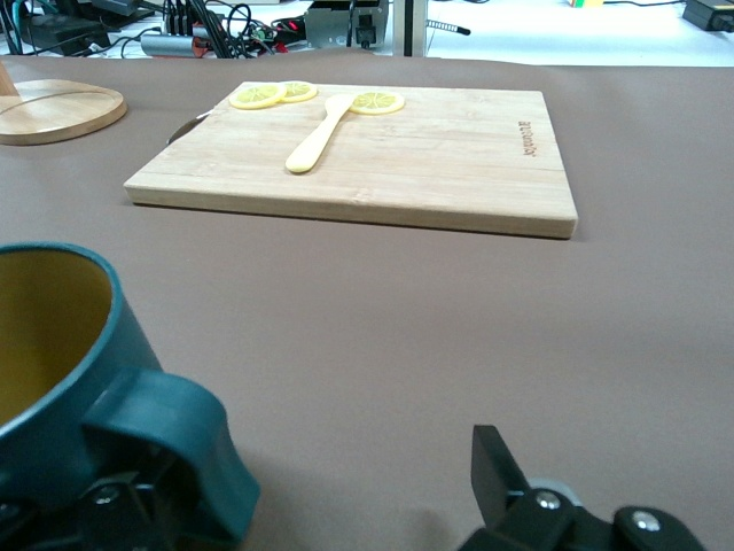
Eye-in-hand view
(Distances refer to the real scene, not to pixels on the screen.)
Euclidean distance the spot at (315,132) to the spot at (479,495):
0.317 m
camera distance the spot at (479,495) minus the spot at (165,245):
-0.162 m
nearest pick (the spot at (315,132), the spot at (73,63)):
The spot at (315,132)
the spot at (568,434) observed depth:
0.188 m
